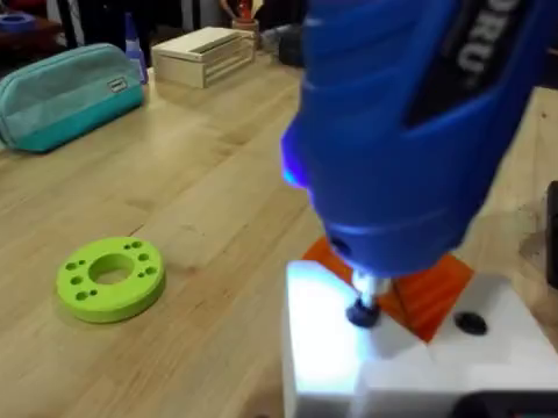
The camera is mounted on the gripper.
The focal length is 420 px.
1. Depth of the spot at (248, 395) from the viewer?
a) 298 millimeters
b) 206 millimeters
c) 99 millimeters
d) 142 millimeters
a
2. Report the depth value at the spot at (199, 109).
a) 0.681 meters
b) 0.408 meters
a
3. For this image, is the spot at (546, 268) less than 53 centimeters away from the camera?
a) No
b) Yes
b
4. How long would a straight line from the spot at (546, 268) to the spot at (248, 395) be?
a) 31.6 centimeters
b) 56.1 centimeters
a
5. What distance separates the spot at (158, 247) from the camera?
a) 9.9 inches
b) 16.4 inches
b
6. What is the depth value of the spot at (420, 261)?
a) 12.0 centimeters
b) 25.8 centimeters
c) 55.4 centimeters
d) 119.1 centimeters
a
